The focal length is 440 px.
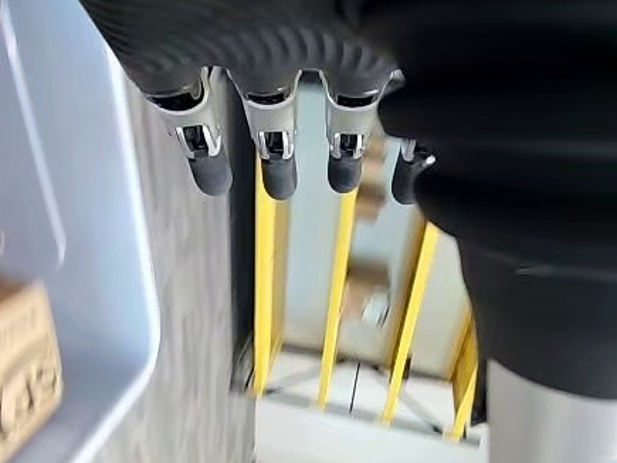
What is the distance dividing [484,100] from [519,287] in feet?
0.09

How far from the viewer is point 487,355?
78 millimetres

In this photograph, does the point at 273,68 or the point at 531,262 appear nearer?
the point at 531,262

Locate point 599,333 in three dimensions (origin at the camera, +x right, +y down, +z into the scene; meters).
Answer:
(0.040, 0.014, 0.061)

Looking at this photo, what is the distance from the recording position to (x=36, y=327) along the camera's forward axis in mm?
332

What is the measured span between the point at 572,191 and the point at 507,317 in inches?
0.88

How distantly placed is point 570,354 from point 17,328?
36.0 centimetres

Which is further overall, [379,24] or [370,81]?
[370,81]

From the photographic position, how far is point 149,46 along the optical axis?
0.09 meters

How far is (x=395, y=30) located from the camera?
2.45 inches

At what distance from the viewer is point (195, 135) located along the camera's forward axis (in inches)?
6.00

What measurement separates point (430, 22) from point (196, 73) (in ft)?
0.22

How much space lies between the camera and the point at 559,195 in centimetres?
5.8

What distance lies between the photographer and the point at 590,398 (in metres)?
0.06

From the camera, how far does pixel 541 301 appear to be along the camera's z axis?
0.06 m

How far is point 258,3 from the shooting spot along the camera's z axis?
0.08 meters

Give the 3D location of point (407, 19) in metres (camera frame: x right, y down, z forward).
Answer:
(0.012, -0.026, 0.060)

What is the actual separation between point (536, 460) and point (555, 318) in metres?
0.03

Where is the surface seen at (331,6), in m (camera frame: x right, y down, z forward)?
(0.003, -0.032, 0.069)
